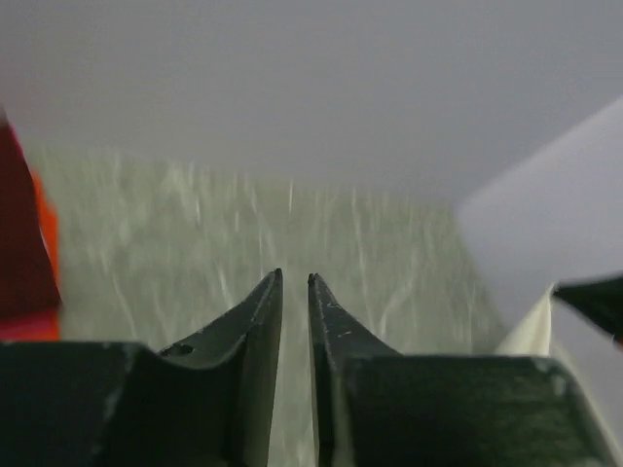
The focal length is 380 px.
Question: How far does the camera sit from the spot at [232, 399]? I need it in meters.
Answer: approximately 0.061 meters

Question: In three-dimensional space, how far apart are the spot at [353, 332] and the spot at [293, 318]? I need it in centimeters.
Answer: approximately 45.9 centimeters

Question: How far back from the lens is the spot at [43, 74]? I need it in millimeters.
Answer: approximately 401 millimeters

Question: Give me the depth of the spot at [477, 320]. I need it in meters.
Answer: approximately 0.779 meters

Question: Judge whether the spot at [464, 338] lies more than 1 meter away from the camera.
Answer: nope

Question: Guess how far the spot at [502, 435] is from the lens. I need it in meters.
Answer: approximately 0.029 meters

